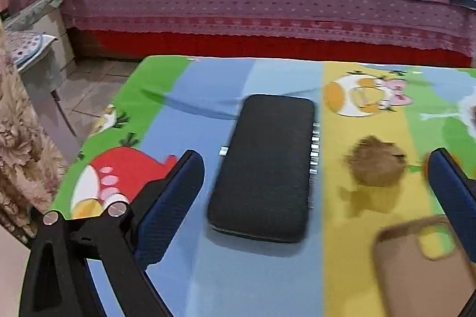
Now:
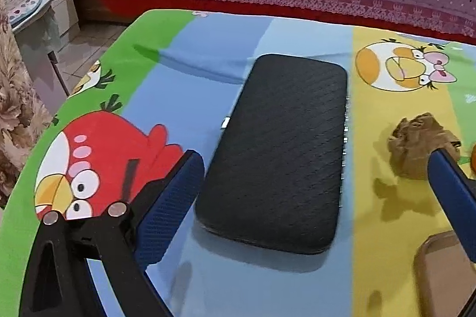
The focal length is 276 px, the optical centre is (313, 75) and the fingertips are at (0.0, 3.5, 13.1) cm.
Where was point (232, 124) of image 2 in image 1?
[229, 151]
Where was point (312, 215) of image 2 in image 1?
[290, 214]
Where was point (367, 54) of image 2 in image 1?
[334, 87]
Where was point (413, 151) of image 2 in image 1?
[365, 164]
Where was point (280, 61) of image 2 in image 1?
[262, 100]
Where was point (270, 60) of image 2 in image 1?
[255, 99]
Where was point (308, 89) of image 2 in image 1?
[285, 119]
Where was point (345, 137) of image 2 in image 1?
[314, 156]
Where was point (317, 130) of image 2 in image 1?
[292, 151]
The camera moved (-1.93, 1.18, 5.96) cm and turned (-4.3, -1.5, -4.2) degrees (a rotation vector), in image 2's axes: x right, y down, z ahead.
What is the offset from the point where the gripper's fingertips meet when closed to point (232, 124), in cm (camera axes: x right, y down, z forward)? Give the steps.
Match in image 1: (229, 151)
Lens distortion: small
Without the rotation = (229, 151) rotated by (4.3, 1.5, 4.2) degrees = (234, 123)
Parallax in x = 234 - 232 = 2 px, too small to triangulate
Depth: about 17.5 cm
Right of the camera: about -5.4 cm
Down from the camera: about 3.2 cm
Offset = (right, down, depth) - fingertips = (-5.4, 3.2, 17.5) - (0.0, 3.5, 13.1) = (-5.4, -0.3, 4.4) cm
Between the fingers? no
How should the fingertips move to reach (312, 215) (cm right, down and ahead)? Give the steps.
Match in image 1: (290, 214)
Lens distortion: too large to triangulate
Depth: about 13.6 cm
Right of the camera: about -0.1 cm
Down from the camera: about 7.6 cm
Offset = (right, down, depth) - fingertips = (-0.1, 7.6, 13.6) - (0.0, 3.5, 13.1) = (-0.1, 4.1, 0.5) cm
Between the fingers? no
